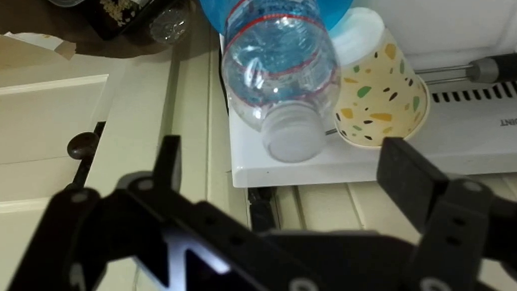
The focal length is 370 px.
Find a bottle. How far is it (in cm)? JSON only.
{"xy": [280, 71], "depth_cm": 17.2}
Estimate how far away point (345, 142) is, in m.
0.38
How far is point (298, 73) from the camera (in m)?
0.17
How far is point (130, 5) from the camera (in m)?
0.56
